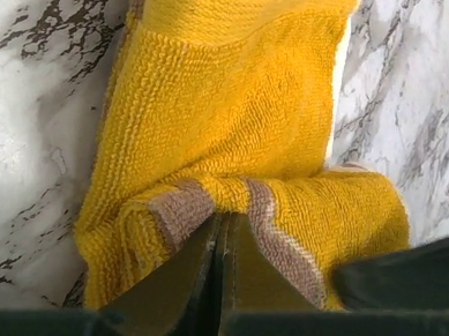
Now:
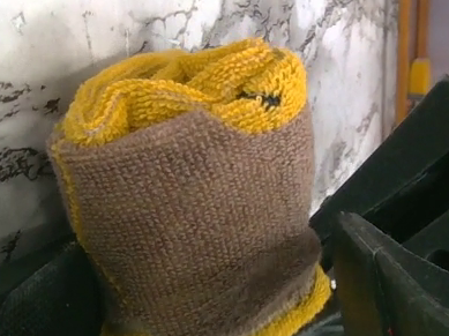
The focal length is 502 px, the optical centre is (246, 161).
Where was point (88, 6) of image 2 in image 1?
hidden
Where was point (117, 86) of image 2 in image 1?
moved
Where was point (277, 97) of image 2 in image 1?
moved
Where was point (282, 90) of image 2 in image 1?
moved
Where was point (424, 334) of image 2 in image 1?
on the gripper
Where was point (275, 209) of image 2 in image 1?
moved
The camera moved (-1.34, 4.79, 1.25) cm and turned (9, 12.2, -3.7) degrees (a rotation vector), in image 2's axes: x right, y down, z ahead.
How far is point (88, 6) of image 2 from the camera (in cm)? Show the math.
Match in image 1: hidden, so can't triangulate
Depth by eye ≈ 13.5 cm
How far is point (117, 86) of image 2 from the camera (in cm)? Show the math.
Match in image 1: it moved, so can't triangulate
Depth by eye ≈ 10.8 cm
